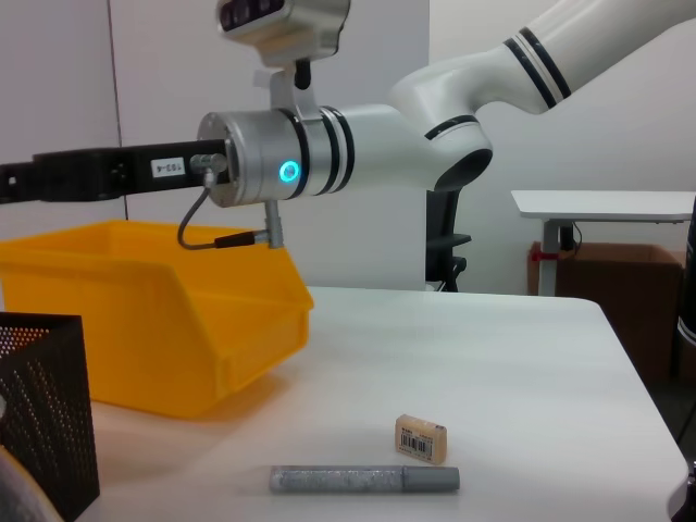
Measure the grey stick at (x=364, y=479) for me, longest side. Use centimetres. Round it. ~11 centimetres
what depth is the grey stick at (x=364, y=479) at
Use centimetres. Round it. ~39 centimetres
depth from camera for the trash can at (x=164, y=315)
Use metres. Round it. ~0.46 metres
